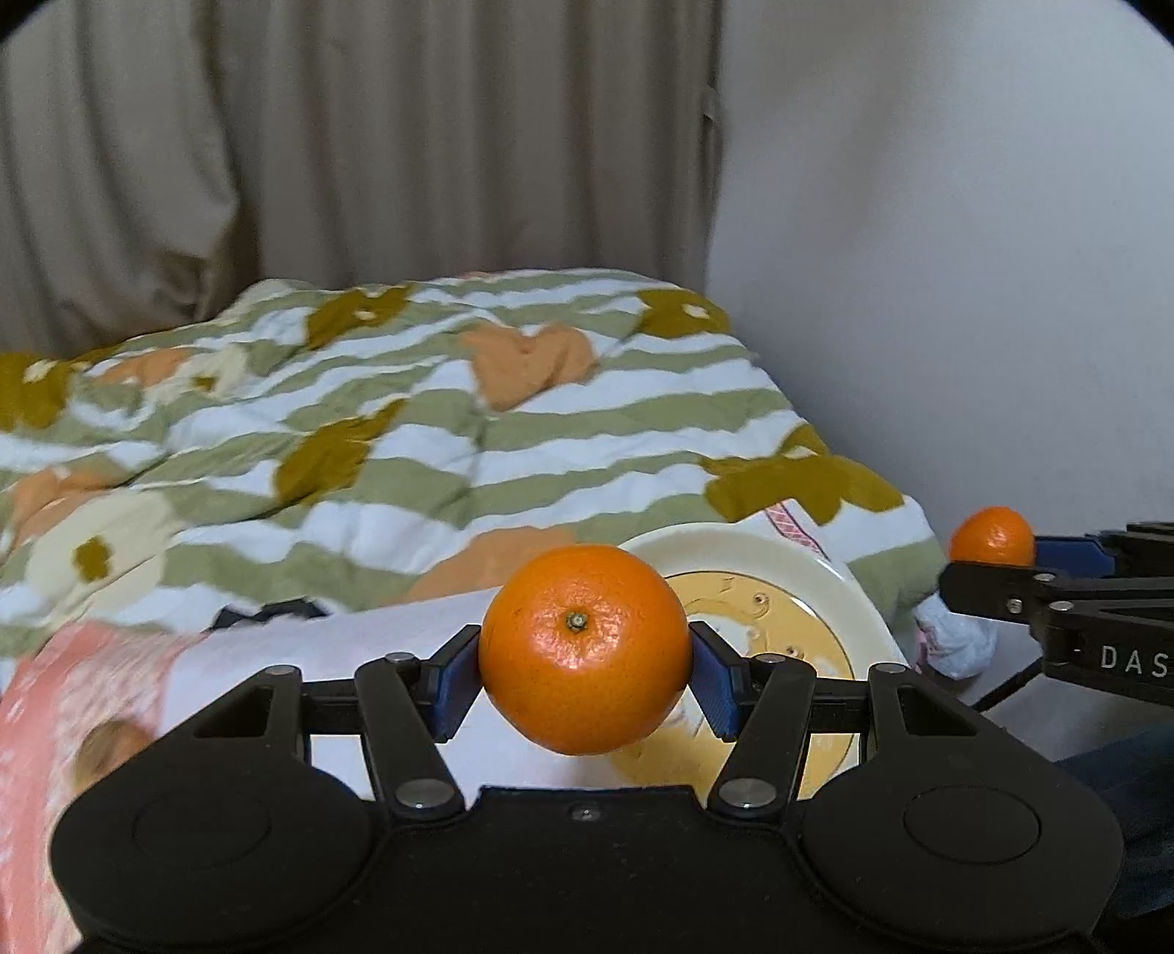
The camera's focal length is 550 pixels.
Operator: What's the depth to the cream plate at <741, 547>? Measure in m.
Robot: 0.346 m.
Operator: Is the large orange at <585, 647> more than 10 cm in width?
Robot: No.
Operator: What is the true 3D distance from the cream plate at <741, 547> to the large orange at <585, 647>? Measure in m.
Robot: 0.244 m.
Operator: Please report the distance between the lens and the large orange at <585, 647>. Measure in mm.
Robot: 123 mm.
